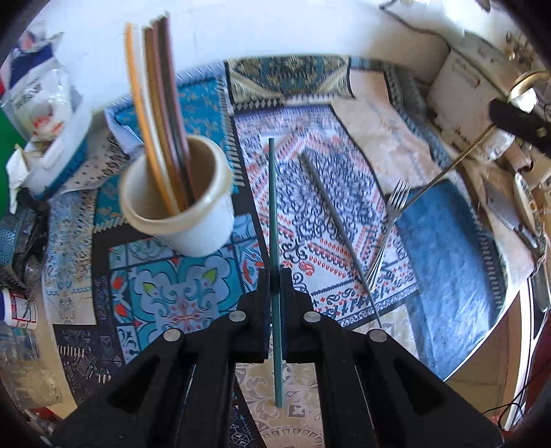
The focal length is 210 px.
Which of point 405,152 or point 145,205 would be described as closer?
point 145,205

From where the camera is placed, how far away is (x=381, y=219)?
0.246 m

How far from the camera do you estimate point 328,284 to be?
21.1 centimetres

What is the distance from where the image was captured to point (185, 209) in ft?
0.605

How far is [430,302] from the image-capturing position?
0.675 ft

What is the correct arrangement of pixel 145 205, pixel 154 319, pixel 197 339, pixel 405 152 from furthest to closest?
1. pixel 405 152
2. pixel 154 319
3. pixel 145 205
4. pixel 197 339

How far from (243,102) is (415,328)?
42.0 centimetres

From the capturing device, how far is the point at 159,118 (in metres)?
0.142

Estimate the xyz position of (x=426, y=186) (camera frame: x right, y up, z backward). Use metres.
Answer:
(0.242, 0.057, -0.274)

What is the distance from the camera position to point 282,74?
1.065ft

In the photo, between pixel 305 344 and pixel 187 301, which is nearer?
pixel 305 344

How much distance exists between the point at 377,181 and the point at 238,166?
189 millimetres

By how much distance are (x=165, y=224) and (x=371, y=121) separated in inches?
14.17

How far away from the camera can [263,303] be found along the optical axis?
8.9cm

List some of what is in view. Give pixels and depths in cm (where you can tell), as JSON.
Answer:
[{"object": "fork", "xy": [391, 221], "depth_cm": 24.5}, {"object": "teal chopstick", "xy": [273, 207]}, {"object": "grey chopstick", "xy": [339, 227], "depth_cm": 23.4}, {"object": "white utensil cup", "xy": [203, 224], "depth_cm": 14.9}]

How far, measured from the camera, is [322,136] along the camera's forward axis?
0.295m

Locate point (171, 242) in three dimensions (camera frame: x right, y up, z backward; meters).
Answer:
(-0.087, -0.017, -0.160)

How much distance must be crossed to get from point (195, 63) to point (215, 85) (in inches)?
2.37
